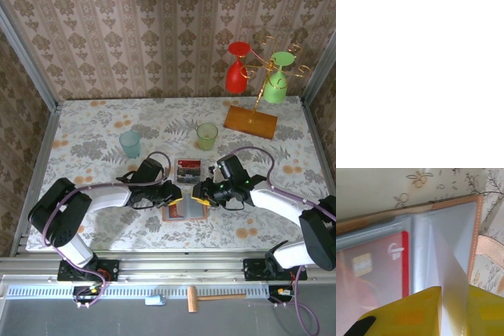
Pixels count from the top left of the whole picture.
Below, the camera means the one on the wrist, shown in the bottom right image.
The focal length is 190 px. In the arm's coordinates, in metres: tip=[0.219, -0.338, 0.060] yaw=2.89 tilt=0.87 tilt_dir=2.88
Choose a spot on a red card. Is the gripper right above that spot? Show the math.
Red card: at (350, 276)
Spot straight below the gripper: (451, 294)
Error right in the picture ≈ -0.031 m
Error up in the picture ≈ 0.013 m
Picture right, in the arm's axes = (cos(yaw), sin(yaw)) = (cos(2.89), sin(2.89)) = (-0.969, 0.249)
Picture up, in the arm's axes = (-sin(yaw), cos(yaw)) = (-0.249, -0.969)
Move = error right · picture right + error up · picture up = -0.031 · (-0.969, 0.249) + 0.013 · (-0.249, -0.969) = (0.027, -0.020) m
Goal = tip + move = (0.219, -0.338) + (0.027, -0.020) = (0.246, -0.358) m
Distance to move = √(0.027² + (-0.020)²) = 0.034 m
Lined up (within 0.02 m)? 0.034 ≥ 0.02, so no
